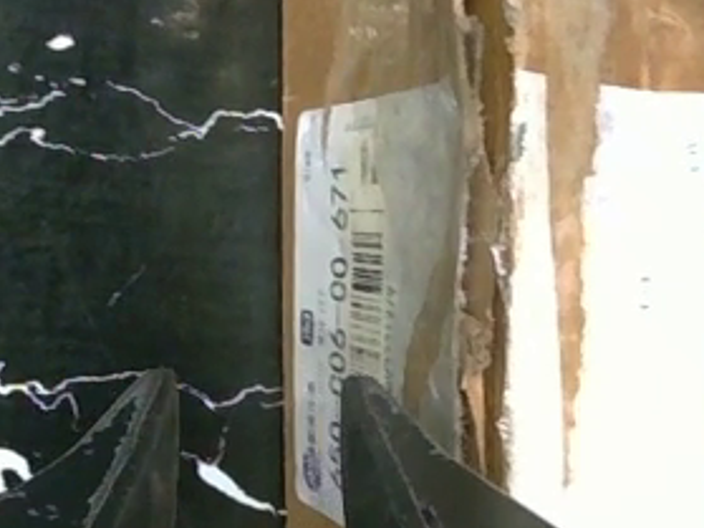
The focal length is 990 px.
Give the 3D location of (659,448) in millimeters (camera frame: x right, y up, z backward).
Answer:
(45, -27, -148)

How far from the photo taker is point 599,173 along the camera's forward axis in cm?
14.6

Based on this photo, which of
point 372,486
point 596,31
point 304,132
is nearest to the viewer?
point 372,486

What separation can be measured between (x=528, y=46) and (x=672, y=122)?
31 mm

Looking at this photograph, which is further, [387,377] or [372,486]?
[387,377]

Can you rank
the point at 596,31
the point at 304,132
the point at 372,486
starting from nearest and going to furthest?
the point at 372,486
the point at 596,31
the point at 304,132

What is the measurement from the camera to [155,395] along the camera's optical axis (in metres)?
0.129

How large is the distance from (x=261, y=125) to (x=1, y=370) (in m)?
0.068

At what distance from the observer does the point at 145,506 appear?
106mm

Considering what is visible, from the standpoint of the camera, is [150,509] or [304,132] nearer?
[150,509]

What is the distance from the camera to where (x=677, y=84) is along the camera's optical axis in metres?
0.155

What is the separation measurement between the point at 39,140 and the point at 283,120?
0.048 meters

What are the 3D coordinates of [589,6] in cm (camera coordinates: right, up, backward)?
(3.4, 3.7, -14.5)

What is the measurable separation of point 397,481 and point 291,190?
3.97 inches

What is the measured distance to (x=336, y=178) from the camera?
175mm

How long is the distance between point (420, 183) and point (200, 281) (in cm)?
5.9

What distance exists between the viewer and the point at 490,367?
13.9cm

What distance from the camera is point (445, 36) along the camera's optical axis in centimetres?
14.1

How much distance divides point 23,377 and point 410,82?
0.285ft

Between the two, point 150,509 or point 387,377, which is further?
point 387,377

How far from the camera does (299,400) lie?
191 mm

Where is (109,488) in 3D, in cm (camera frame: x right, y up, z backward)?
(-2.4, -2.2, -9.5)

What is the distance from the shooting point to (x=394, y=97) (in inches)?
6.19
